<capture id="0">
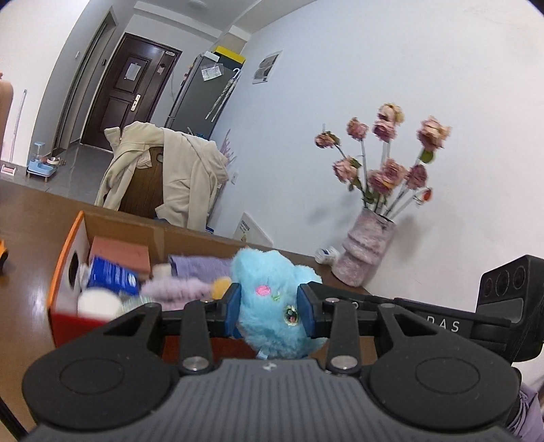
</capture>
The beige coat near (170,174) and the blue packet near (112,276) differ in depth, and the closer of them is the blue packet.
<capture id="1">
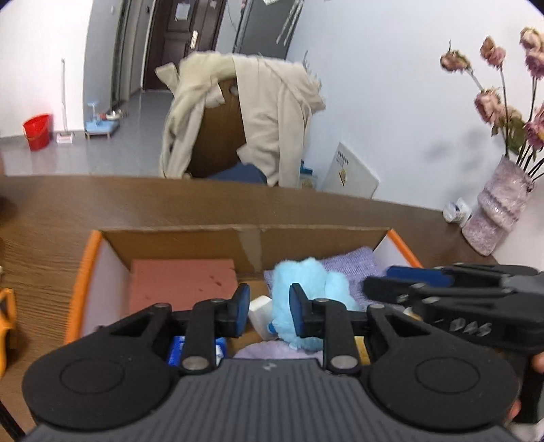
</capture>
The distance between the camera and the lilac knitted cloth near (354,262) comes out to 0.269 meters.
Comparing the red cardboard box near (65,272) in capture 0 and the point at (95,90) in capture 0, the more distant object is the point at (95,90) in capture 0.
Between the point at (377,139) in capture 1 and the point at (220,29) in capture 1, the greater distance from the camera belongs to the point at (220,29) in capture 1.
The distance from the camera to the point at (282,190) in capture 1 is 0.433 meters.
